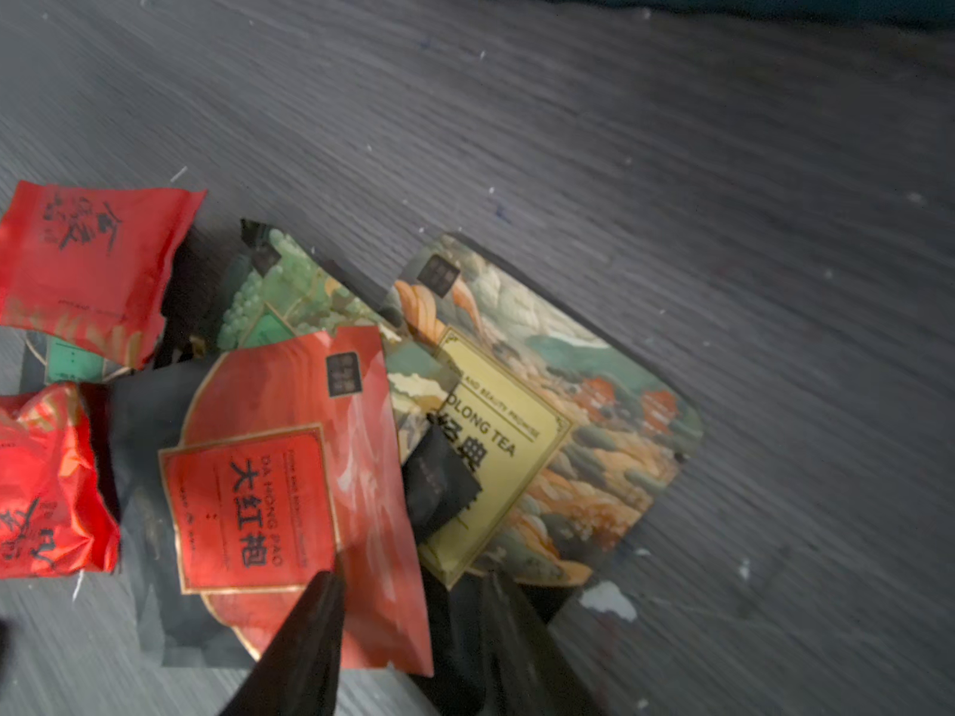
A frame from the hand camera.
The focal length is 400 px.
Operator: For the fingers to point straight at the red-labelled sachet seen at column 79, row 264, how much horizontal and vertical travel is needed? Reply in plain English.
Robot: 11.1 cm to the left and 5.6 cm up in the tool frame.
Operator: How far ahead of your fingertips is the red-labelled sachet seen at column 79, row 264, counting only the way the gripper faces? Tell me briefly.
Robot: About 6.3 cm.
